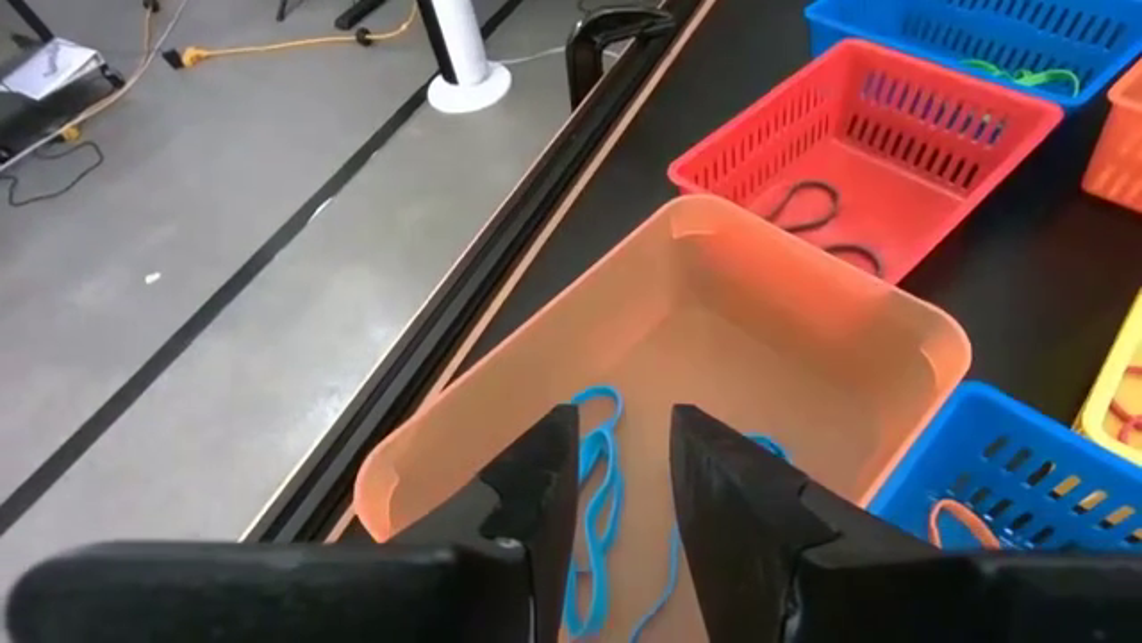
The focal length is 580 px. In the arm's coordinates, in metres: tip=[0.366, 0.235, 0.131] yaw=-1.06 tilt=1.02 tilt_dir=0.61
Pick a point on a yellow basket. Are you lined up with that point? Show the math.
Yellow basket: at (1100, 434)
Spot straight below the gripper: (658, 597)
Gap right in the picture ≈ 0.140 m
Gap up in the picture ≈ 0.031 m
Picture right, in the arm's axes = (cos(yaw), sin(yaw)) = (cos(-1.06), sin(-1.06)) = (0.489, -0.872)
Picture up, in the arm's axes = (-sin(yaw), cos(yaw)) = (0.872, 0.489)
Move = gap right × picture right + gap up × picture up = 0.140 × (0.489, -0.872) + 0.031 × (0.872, 0.489) = (0.095, -0.107) m
Target = tip + move = (0.366, 0.235) + (0.095, -0.107) = (0.461, 0.128) m
Length of the move = √(0.095² + (-0.107)²) = 0.143 m
Lined up (within 0.02 m)? 0.143 ≥ 0.02, so no
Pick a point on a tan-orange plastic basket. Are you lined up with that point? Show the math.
Tan-orange plastic basket: at (723, 320)
Spot straight below the gripper: (658, 597)
Gap right in the picture ≈ 0.042 m
Gap up in the picture ≈ 0.124 m
Picture right, in the arm's axes = (cos(yaw), sin(yaw)) = (cos(-1.06), sin(-1.06)) = (0.489, -0.872)
Picture up, in the arm's axes = (-sin(yaw), cos(yaw)) = (0.872, 0.489)
Move = gap right × picture right + gap up × picture up = 0.042 × (0.489, -0.872) + 0.124 × (0.872, 0.489) = (0.129, 0.024) m
Target = tip + move = (0.366, 0.235) + (0.129, 0.024) = (0.495, 0.259) m
Length of the move = √(0.129² + 0.024²) = 0.131 m
Lined up (within 0.02 m)? 0.131 ≥ 0.02, so no
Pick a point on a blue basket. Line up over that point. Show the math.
Blue basket: at (1053, 490)
Spot straight below the gripper: (658, 597)
Gap right in the picture ≈ 0.136 m
Gap up in the picture ≈ 0.024 m
Picture right, in the arm's axes = (cos(yaw), sin(yaw)) = (cos(-1.06), sin(-1.06)) = (0.489, -0.872)
Picture up, in the arm's axes = (-sin(yaw), cos(yaw)) = (0.872, 0.489)
Move = gap right × picture right + gap up × picture up = 0.136 × (0.489, -0.872) + 0.024 × (0.872, 0.489) = (0.087, -0.107) m
Target = tip + move = (0.366, 0.235) + (0.087, -0.107) = (0.453, 0.128) m
Length of the move = √(0.087² + (-0.107)²) = 0.138 m
Lined up before the move (within 0.02 m)? 0.138 ≥ 0.02, so no
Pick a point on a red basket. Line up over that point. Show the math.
Red basket: at (882, 125)
Spot straight below the gripper: (658, 597)
Gap right in the picture ≈ 0.148 m
Gap up in the picture ≈ 0.240 m
Picture right, in the arm's axes = (cos(yaw), sin(yaw)) = (cos(-1.06), sin(-1.06)) = (0.489, -0.872)
Picture up, in the arm's axes = (-sin(yaw), cos(yaw)) = (0.872, 0.489)
Move = gap right × picture right + gap up × picture up = 0.148 × (0.489, -0.872) + 0.240 × (0.872, 0.489) = (0.282, -0.012) m
Target = tip + move = (0.366, 0.235) + (0.282, -0.012) = (0.648, 0.223) m
Length of the move = √(0.282² + (-0.012)²) = 0.282 m
Lined up before the move (within 0.02 m)? 0.282 ≥ 0.02, so no
